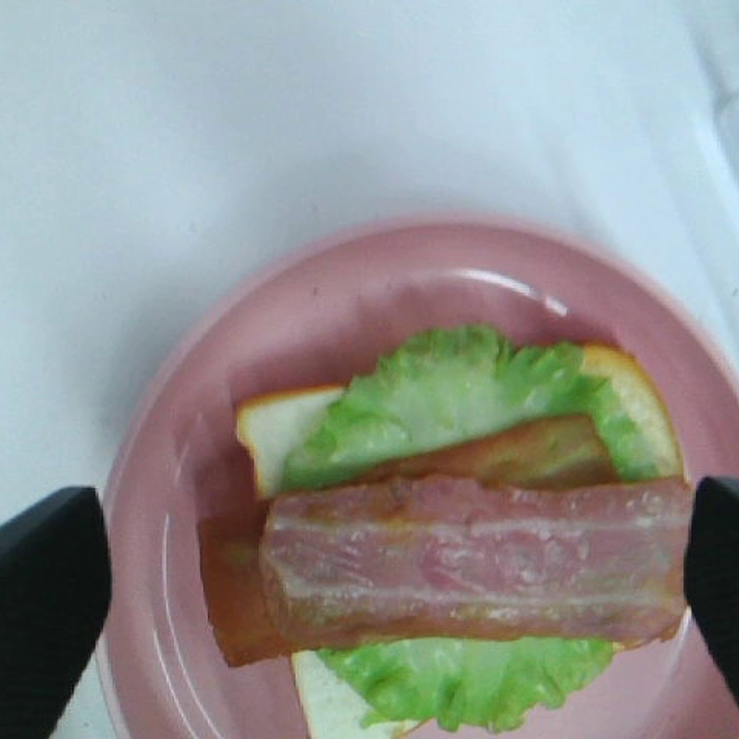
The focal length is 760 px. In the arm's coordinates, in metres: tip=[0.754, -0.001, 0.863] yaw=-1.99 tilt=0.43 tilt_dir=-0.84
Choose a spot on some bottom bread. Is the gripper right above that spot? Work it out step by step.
Bottom bread: pixel (271, 431)
Where the gripper would land: (326, 453)
Offset right in the picture ~ -0.016 m
Offset up in the picture ~ 0.006 m
Picture right, in the arm's axes = (cos(yaw), sin(yaw)) = (cos(-1.99), sin(-1.99)) = (-0.407, -0.913)
Picture up, in the arm's axes = (-sin(yaw), cos(yaw)) = (0.913, -0.407)
Move = offset right * picture right + offset up * picture up = -0.016 * (-0.407, -0.913) + 0.006 * (0.913, -0.407) = (0.012, 0.012) m
New position = tip + move = (0.754, -0.001) + (0.012, 0.012) = (0.766, 0.011) m
Length of the move = sqrt(0.012**2 + 0.012**2) = 0.017 m
Lined up (within 0.02 m)? 0.017 < 0.02, so yes
